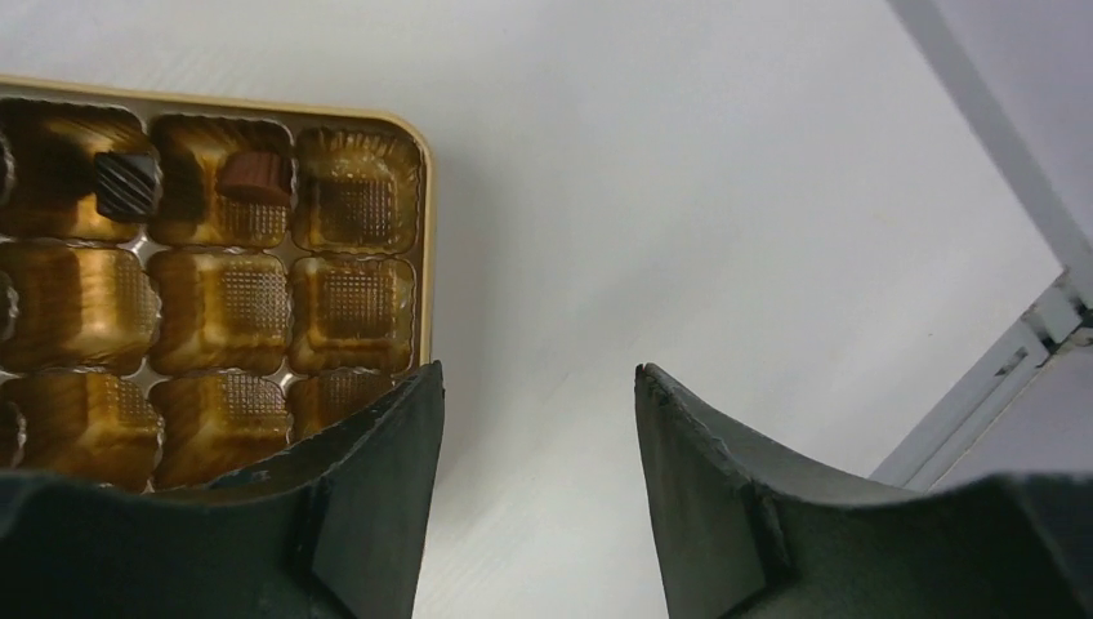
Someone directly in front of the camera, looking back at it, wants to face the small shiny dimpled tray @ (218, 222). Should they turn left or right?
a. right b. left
a. right
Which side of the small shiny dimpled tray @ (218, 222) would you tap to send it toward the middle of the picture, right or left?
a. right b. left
b. left
